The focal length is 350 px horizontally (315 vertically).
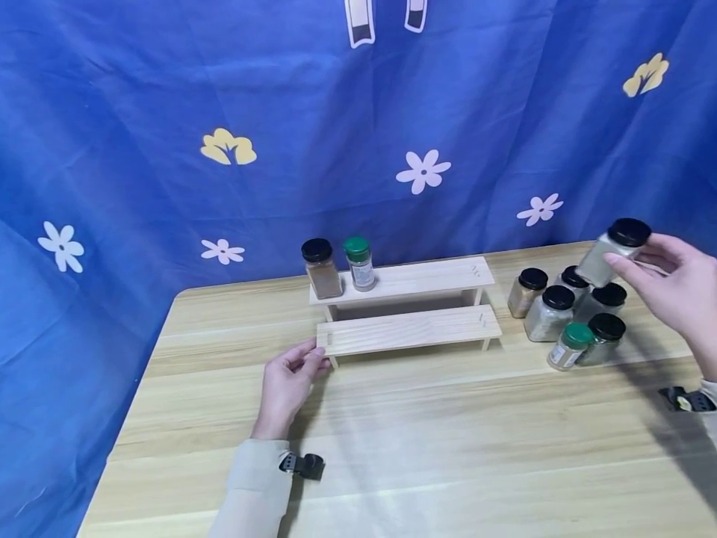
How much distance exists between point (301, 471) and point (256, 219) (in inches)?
16.69

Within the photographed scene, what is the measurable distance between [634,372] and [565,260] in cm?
27.2

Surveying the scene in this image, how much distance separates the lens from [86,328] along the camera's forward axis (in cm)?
52.0

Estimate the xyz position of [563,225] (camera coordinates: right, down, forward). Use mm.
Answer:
(426, -99, 714)

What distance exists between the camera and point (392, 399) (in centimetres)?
54.3

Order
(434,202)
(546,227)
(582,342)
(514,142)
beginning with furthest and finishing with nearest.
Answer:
(546,227)
(434,202)
(514,142)
(582,342)

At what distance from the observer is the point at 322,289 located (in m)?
0.545

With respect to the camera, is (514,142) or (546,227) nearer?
(514,142)

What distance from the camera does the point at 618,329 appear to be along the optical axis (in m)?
0.486

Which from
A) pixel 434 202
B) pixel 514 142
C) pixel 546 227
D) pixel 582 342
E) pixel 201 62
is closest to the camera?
pixel 201 62

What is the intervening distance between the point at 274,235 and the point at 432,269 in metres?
0.289

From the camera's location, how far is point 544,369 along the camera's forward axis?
553mm

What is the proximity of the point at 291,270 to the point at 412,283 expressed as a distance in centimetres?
26.8

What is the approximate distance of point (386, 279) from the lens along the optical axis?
0.585 metres

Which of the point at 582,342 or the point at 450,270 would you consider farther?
the point at 450,270

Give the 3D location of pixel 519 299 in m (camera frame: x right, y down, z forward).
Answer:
(0.277, 0.059, 0.595)

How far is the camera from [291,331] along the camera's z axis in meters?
0.658

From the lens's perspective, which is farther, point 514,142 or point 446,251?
point 446,251

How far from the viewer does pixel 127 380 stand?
597 millimetres

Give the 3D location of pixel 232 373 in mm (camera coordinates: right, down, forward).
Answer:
(-212, 196, 608)

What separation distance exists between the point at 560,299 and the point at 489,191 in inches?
9.48

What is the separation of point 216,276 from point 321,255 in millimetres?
347

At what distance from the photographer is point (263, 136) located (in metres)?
0.475
